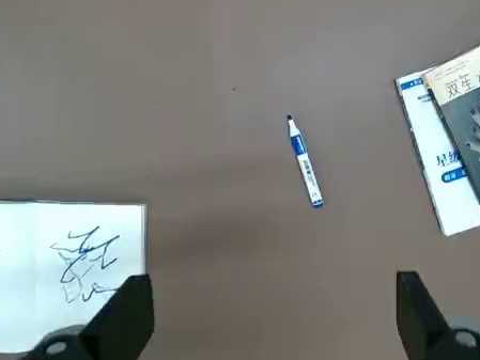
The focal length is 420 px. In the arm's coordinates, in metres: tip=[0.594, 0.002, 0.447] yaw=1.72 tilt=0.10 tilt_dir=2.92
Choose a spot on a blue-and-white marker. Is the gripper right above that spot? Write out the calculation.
Blue-and-white marker: at (295, 136)
Going straight down, the gripper lands at: (285, 161)
Offset right in the picture ≈ 0.015 m
Offset up in the picture ≈ 0.036 m
Picture right, in the arm's axes = (cos(yaw), sin(yaw)) = (cos(1.72), sin(1.72)) = (-0.149, 0.989)
Picture up, in the arm's axes = (-sin(yaw), cos(yaw)) = (-0.989, -0.149)
Move = offset right × picture right + offset up × picture up = 0.015 × (-0.149, 0.989) + 0.036 × (-0.989, -0.149) = (-0.038, 0.009) m
Target = tip + move = (0.594, 0.002) + (-0.038, 0.009) = (0.556, 0.011) m
Length of the move = √((-0.038)² + 0.009²) = 0.039 m
Lined up (within 0.02 m)? 0.039 ≥ 0.02, so no
